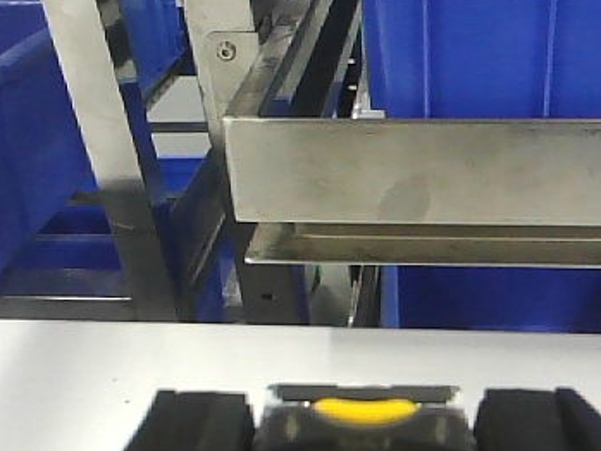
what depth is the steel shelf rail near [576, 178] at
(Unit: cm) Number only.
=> 47.0
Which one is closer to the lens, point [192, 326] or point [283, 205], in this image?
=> point [283, 205]
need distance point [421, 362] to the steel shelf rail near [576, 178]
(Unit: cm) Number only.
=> 16.6
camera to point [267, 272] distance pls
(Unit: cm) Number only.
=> 73.7
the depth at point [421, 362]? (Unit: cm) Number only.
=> 55.9
